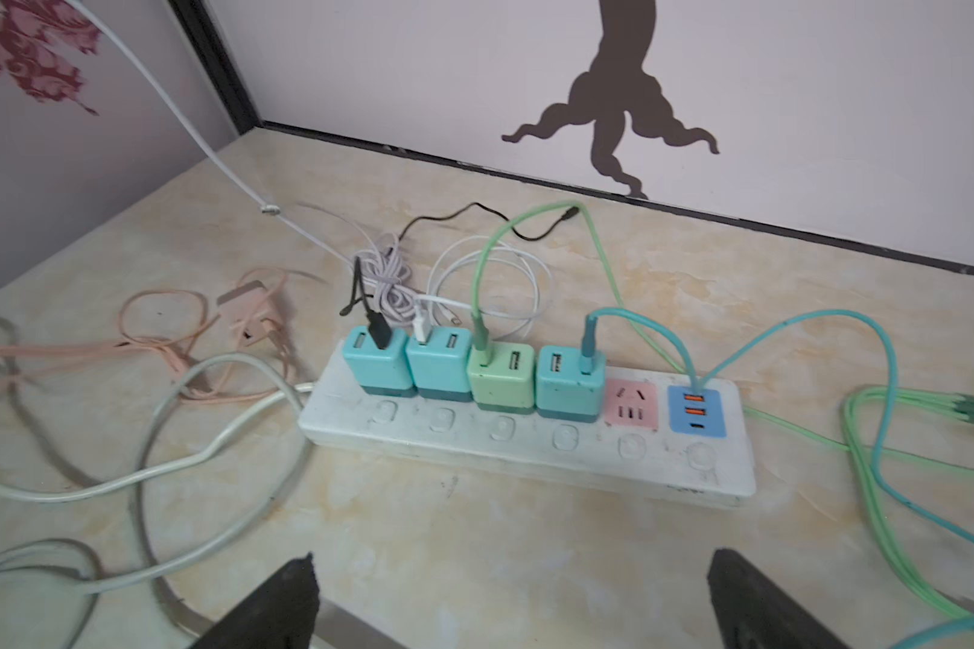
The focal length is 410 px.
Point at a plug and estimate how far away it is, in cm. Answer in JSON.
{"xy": [569, 390], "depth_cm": 24.3}
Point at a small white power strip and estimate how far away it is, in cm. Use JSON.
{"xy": [630, 458], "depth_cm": 25.4}
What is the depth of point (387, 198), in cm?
49.8
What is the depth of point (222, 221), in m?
0.490
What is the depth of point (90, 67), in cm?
50.5
